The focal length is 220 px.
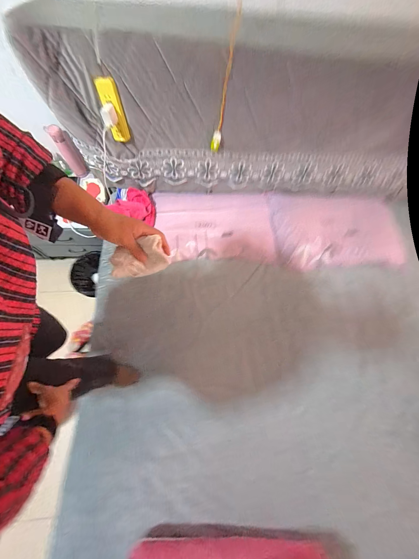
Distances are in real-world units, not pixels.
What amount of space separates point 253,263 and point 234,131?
1.978 ft

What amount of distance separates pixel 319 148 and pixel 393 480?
1.393 metres

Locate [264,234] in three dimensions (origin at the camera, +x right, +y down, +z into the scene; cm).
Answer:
(29.0, -23.7, 113.3)

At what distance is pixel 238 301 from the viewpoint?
41.43 inches

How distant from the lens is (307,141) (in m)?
0.970

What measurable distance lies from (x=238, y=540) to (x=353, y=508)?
454 millimetres

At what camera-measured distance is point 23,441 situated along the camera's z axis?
1.090 feet

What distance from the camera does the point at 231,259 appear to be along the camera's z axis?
3.657 feet

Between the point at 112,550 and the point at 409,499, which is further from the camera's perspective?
the point at 409,499

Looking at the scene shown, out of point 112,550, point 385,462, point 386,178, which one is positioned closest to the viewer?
point 112,550

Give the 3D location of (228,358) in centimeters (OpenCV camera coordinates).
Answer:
(8.7, 35.9, 97.6)

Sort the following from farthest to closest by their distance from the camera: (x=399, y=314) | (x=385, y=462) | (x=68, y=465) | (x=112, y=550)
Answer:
(x=399, y=314) → (x=385, y=462) → (x=68, y=465) → (x=112, y=550)

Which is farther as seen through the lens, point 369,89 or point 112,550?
point 369,89

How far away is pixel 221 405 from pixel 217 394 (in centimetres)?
4.2

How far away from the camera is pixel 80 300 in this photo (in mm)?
1547

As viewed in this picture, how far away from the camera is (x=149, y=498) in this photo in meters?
0.765

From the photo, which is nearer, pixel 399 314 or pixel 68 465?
pixel 68 465

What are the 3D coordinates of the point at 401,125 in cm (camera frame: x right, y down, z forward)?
(80.5, -64.4, 90.5)

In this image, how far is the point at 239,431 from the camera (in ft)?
2.779

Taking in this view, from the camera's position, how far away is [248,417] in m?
0.864

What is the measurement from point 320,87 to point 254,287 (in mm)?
853

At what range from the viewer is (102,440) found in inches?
32.68

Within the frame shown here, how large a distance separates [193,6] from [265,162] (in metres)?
0.582
